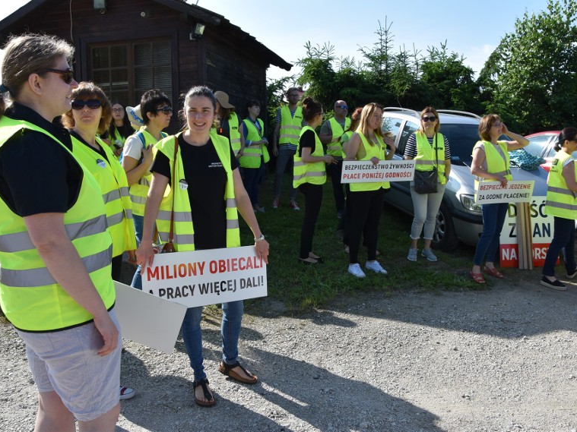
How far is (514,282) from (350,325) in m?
2.58

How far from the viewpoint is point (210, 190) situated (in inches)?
123

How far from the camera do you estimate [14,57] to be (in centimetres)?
167

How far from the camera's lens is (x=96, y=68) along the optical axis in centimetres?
1059

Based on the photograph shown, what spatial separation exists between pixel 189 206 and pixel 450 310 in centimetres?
313

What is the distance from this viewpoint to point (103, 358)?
6.03 feet

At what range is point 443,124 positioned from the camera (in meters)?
7.81

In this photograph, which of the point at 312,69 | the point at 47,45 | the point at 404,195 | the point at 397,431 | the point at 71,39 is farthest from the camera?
the point at 312,69

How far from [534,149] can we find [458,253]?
159 inches

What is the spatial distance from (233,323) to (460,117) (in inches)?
258

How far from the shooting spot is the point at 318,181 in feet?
19.7

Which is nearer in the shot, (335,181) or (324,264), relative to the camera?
(324,264)

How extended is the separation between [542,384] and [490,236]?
250cm

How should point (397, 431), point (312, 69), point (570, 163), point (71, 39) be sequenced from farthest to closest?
point (312, 69) > point (71, 39) > point (570, 163) > point (397, 431)

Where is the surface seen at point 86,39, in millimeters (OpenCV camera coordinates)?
(-4315, -3782, 10354)

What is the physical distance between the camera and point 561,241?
5594mm

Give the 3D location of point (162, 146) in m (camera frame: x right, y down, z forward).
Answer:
(-0.81, -0.45, 3.11)

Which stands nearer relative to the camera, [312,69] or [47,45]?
[47,45]

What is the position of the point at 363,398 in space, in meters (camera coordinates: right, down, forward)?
(0.53, 1.28, 3.35)

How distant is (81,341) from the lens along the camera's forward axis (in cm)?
177

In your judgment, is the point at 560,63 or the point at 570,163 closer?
the point at 570,163

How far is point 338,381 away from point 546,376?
1.63 meters

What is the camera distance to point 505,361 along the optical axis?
12.9 feet
